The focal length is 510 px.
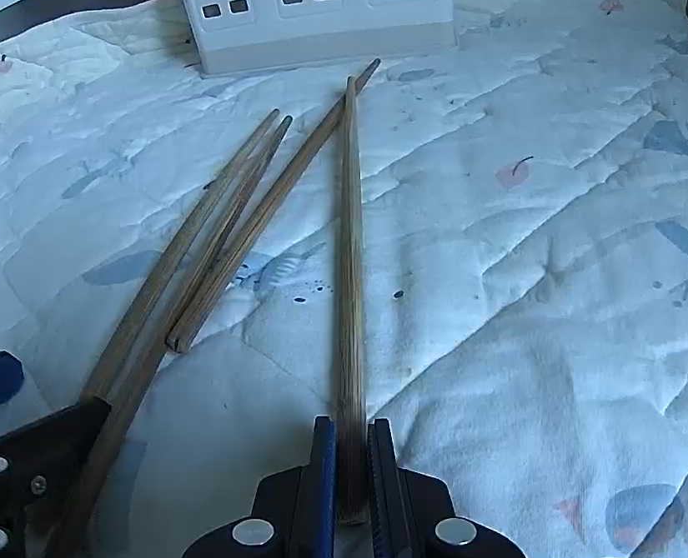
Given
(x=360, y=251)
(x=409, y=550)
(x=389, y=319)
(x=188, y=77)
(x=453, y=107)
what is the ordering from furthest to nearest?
(x=188, y=77), (x=453, y=107), (x=360, y=251), (x=389, y=319), (x=409, y=550)

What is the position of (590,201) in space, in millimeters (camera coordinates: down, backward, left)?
(-31, -182, -95)

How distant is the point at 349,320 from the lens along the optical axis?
15.4 cm

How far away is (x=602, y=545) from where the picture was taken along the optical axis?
0.094m

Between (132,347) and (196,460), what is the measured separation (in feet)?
0.174

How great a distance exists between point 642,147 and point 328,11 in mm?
220

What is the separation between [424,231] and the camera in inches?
7.22

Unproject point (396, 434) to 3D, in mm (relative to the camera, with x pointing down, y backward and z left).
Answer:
(40, -127, -13)

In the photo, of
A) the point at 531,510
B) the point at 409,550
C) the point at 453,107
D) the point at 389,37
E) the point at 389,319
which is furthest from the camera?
the point at 389,37

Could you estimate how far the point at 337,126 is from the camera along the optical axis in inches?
10.07

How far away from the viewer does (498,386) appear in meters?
0.131

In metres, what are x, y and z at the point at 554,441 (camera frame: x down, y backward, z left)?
(0.040, -0.116, -0.052)

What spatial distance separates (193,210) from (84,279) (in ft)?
0.186

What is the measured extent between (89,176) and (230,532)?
0.846 feet

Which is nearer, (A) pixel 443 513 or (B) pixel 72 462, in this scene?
(A) pixel 443 513

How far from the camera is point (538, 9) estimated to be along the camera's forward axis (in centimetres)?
37.9

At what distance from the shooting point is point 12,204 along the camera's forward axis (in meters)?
0.272

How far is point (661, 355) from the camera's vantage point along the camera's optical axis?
12.7cm

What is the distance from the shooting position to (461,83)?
278 mm

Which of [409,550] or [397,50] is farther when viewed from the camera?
[397,50]

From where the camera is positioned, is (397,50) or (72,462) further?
(397,50)

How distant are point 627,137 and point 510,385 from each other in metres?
0.157

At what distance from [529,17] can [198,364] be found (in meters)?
0.382
